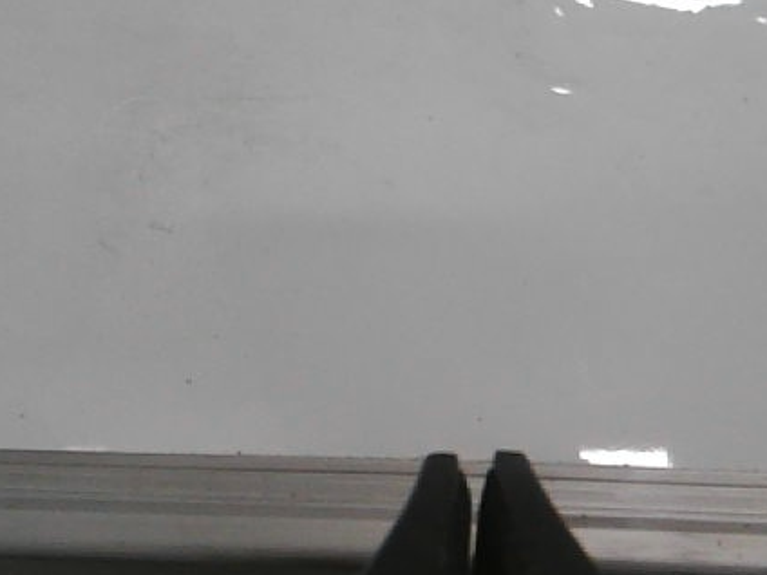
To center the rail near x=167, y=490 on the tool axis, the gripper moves 2.4 inches to the left and 1.3 inches down.
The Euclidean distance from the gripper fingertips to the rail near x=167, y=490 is 3.5 inches.
